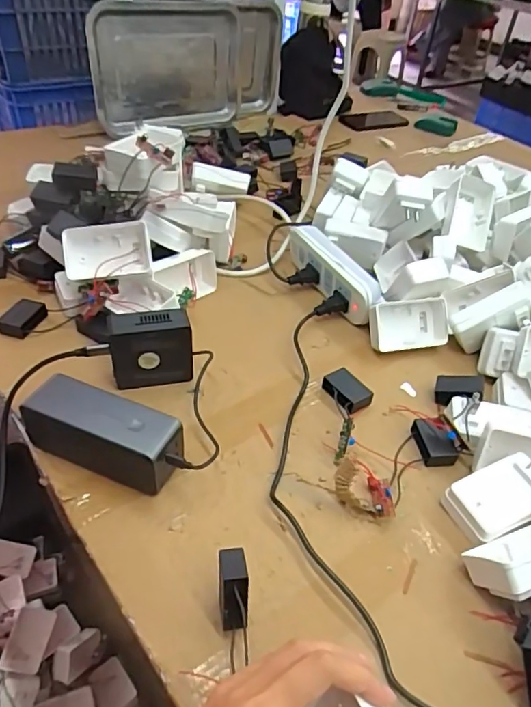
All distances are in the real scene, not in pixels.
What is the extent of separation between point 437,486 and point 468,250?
33.6 centimetres

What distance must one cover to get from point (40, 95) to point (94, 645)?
1025mm

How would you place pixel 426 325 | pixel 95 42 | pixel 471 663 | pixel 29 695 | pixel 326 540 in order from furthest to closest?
pixel 95 42, pixel 29 695, pixel 426 325, pixel 326 540, pixel 471 663

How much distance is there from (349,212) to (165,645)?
1.939 feet

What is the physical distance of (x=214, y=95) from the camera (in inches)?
42.44

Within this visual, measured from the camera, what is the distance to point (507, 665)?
354 mm

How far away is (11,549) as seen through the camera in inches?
35.60

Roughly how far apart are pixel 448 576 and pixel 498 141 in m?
1.091

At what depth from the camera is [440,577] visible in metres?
0.399

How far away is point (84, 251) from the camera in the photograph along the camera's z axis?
585mm

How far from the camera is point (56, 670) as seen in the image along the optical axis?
0.790m

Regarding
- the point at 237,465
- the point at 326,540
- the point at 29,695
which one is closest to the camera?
the point at 326,540

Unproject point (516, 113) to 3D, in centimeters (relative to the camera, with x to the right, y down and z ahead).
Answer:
(116.6, -110.9, 247.8)

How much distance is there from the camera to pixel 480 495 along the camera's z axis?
43.1 centimetres

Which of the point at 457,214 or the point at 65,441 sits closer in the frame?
the point at 65,441

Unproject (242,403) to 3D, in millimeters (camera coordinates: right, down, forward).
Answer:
(-23, 51, 529)

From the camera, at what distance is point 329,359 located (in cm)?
58.2

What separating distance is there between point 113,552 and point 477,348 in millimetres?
443

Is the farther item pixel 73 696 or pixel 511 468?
pixel 73 696

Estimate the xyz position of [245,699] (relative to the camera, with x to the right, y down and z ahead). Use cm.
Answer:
(-1.1, 18.5, 27.0)

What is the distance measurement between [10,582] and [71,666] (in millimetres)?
169

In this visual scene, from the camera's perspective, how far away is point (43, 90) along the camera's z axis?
1073mm

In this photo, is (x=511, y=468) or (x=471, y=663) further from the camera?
(x=511, y=468)
